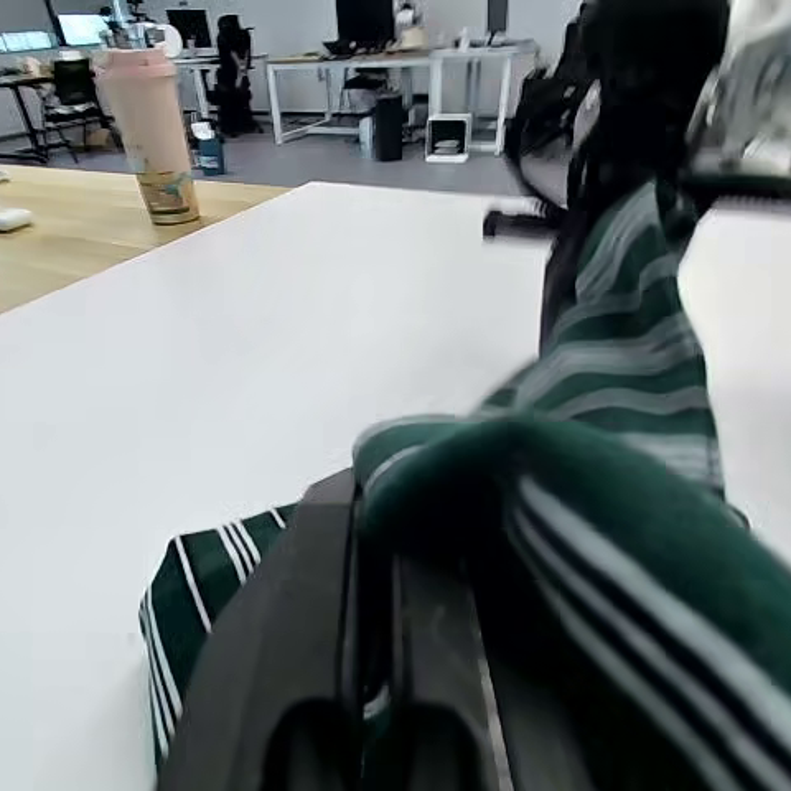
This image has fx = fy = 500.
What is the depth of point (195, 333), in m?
0.386
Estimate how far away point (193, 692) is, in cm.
5.7
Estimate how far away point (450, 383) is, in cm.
33.1
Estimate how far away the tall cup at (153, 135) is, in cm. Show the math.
Real size ≈ 7.1 cm
Edges: (123, 141), (185, 130)
Size in the image = √((185 − 123)² + (141 − 130)²) = 63 px
Depth = focal length × real size / size in the image = 500 × 7.1 / 63 = 56.3 cm
